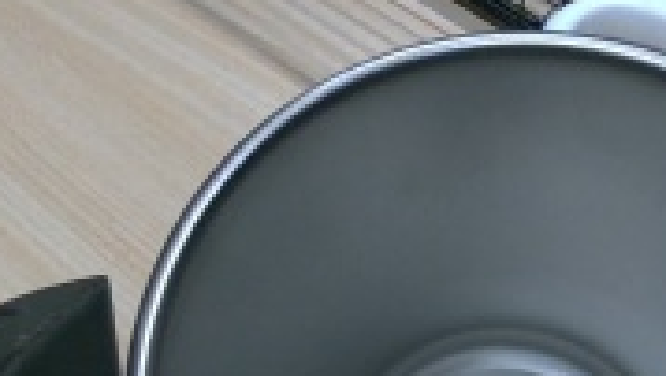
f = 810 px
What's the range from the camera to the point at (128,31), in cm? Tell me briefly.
The point at (128,31) lies at roughly 25.6 cm from the camera.

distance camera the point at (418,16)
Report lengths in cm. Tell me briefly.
The point at (418,16) is at a depth of 24.3 cm.

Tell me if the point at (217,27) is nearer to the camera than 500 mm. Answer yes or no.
Yes.

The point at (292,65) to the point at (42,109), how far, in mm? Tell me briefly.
The distance from the point at (292,65) to the point at (42,109) is 72 mm.

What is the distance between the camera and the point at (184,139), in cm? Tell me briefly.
The distance between the lens and the point at (184,139) is 23.2 cm.

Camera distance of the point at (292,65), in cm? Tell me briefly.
Relative to the camera, the point at (292,65) sits at a depth of 24.0 cm.

